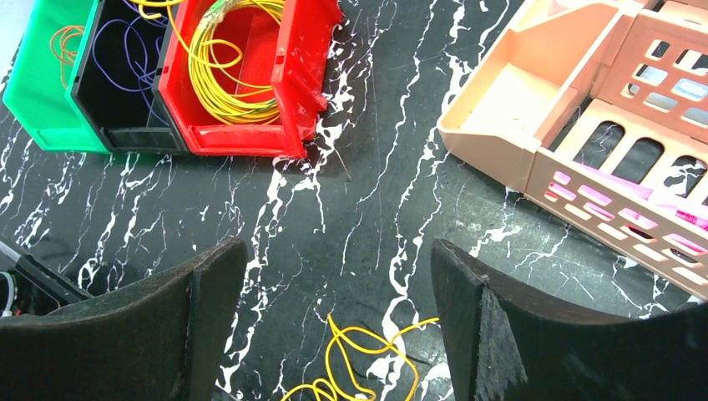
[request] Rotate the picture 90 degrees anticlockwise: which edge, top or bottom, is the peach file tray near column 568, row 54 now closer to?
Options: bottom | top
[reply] top
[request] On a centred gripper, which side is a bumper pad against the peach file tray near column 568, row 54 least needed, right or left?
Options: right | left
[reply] left
